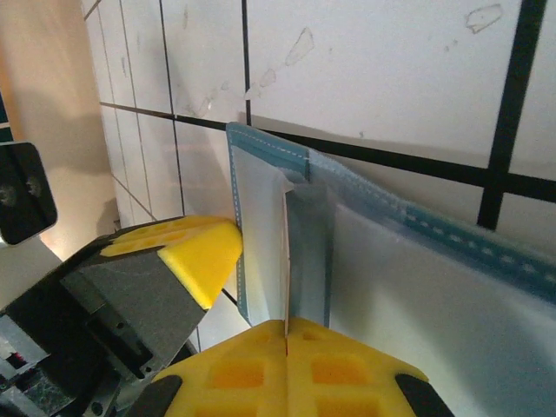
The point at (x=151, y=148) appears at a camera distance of 285 mm.
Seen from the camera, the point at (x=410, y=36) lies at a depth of 77 mm.
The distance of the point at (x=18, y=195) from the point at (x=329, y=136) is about 137 mm.
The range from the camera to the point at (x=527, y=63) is 60 mm.
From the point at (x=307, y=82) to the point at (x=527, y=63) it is 62 mm.
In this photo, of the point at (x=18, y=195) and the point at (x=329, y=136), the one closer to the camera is the point at (x=329, y=136).
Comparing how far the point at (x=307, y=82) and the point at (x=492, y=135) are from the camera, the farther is the point at (x=307, y=82).
